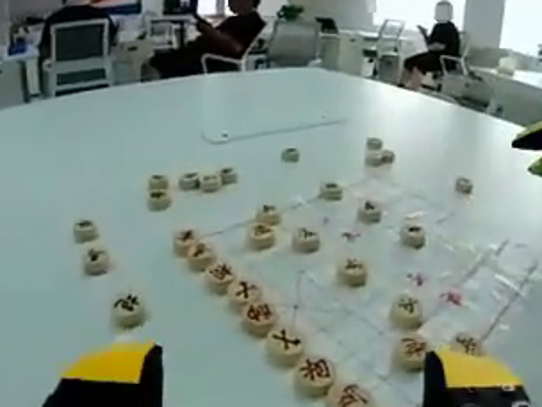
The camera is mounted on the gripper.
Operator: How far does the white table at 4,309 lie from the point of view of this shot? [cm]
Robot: Maybe 24.8 cm.
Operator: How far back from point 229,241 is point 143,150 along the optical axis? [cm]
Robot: Roughly 19.9 cm farther from the camera.
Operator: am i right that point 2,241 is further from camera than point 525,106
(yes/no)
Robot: No
